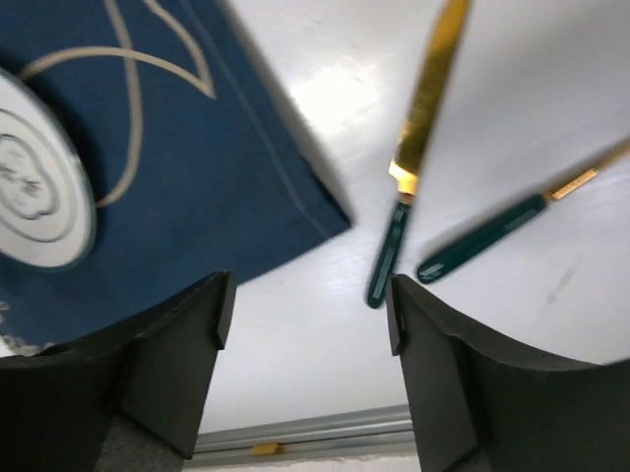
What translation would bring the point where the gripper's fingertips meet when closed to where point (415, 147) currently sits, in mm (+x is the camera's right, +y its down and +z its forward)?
(57, -67, 66)

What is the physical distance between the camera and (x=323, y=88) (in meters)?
0.218

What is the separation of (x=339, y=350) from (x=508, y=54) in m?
0.226

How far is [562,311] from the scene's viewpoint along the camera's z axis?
0.233 meters

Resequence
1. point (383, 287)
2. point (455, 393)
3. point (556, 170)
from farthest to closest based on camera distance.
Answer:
point (383, 287), point (556, 170), point (455, 393)

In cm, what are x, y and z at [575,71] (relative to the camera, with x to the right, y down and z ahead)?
(11.8, -7.6, 18.0)

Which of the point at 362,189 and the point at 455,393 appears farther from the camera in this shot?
the point at 362,189

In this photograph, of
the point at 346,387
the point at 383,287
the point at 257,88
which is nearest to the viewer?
the point at 257,88

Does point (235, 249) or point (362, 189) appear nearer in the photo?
point (362, 189)

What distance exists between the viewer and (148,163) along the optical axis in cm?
27.2

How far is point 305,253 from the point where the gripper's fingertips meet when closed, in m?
0.116

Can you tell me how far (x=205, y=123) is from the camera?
24.3cm

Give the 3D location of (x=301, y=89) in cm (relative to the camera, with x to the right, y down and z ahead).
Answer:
(-1.3, -8.2, 22.2)

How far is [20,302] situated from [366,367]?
0.368 metres

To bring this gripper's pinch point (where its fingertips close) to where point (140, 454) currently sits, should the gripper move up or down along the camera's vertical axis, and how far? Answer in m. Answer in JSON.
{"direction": "down", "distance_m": 0.028}

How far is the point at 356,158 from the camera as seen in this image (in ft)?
0.755

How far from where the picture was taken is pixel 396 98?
20.9cm

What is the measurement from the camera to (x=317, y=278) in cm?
27.6

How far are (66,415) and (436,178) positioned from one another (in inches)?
7.93

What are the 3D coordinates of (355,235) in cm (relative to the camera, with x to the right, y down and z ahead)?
(2.1, 0.2, 25.2)

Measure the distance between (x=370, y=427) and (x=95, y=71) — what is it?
1.128 feet

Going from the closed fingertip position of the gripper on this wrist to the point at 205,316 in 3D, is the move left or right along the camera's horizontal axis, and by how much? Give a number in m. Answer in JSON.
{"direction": "left", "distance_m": 0.032}

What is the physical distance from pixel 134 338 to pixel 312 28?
18.4 cm

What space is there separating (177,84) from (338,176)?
11.5 centimetres

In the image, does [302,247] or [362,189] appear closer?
[362,189]

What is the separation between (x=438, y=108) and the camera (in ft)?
0.668

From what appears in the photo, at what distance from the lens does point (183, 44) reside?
22.6cm
